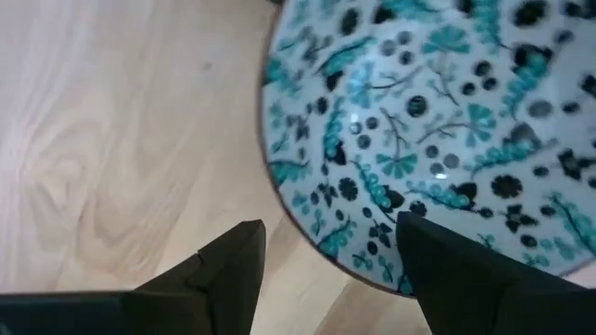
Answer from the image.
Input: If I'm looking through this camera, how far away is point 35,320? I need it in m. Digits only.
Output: 0.036
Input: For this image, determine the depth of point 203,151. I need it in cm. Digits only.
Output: 14.9
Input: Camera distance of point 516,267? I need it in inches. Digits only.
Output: 2.6
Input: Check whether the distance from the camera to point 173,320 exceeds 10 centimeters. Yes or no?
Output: no
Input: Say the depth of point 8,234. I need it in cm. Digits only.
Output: 16.6
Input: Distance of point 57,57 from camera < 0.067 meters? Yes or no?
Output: no
